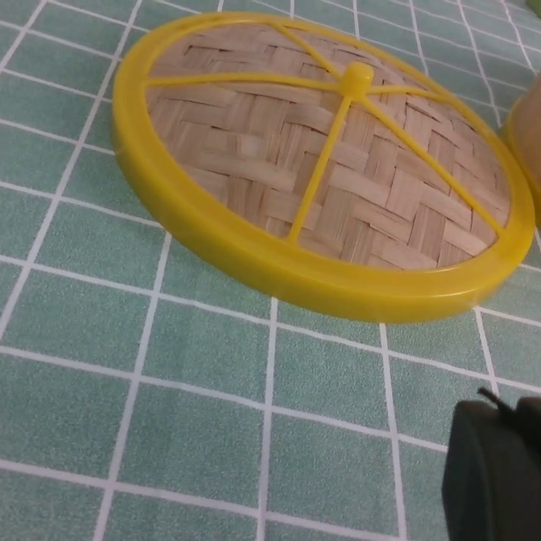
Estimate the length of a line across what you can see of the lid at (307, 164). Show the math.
Physical span ≈ 20.6 cm
Endpoints: (117, 76), (518, 262)
Apparent span = √((518 - 117)² + (262 - 76)²) = 442 px
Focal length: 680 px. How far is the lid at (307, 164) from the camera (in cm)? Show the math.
Distance = focal length × physical span / apparent span = 680 × 20.6 / 442 = 31.7 cm
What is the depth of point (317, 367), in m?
0.259
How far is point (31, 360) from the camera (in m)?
0.224
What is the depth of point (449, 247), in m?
0.304
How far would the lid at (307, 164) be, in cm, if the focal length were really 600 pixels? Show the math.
Distance = focal length × physical span / apparent span = 600 × 20.6 / 442 = 28.0 cm
